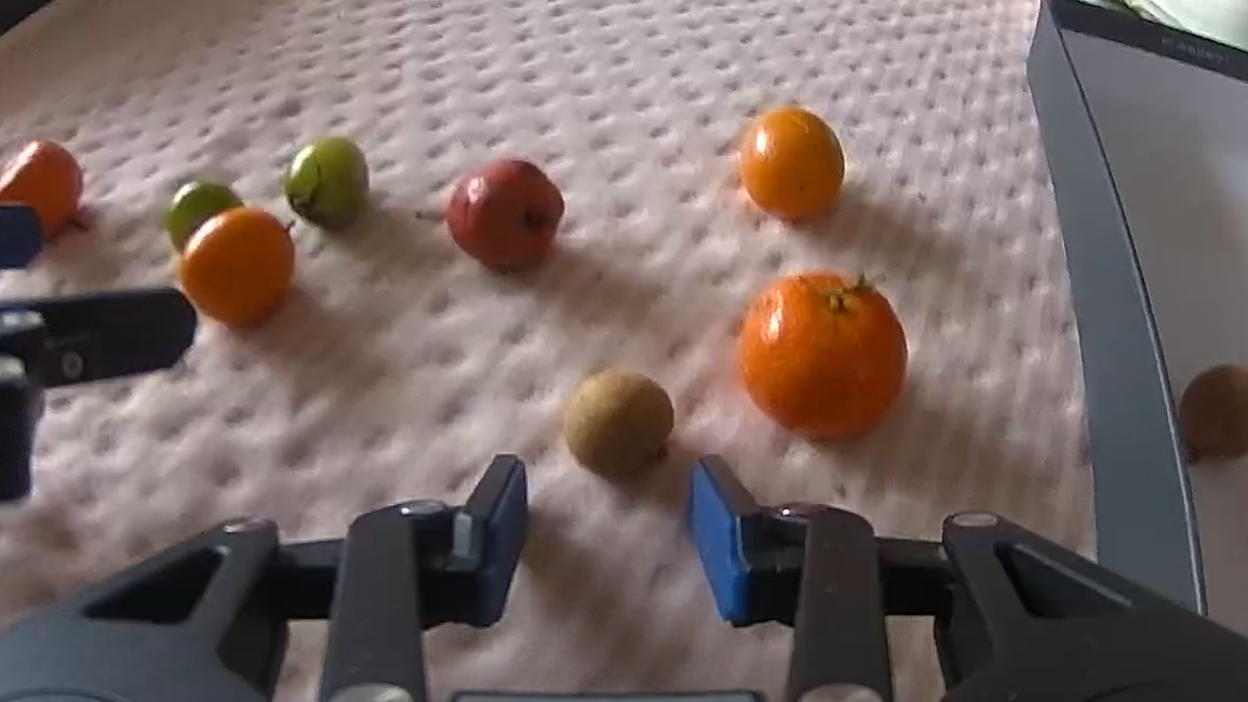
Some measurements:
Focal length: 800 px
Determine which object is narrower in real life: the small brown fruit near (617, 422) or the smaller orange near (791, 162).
The small brown fruit.

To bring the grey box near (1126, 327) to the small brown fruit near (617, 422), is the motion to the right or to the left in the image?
Left.

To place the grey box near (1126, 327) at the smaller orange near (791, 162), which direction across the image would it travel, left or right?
Left.

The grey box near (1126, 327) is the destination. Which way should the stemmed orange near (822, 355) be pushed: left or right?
Right.

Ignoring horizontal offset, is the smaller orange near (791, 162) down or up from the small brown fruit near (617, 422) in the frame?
Up.

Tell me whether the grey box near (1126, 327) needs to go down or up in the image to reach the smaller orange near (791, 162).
Up.

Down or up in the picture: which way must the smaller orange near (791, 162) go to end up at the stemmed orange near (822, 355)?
Down.

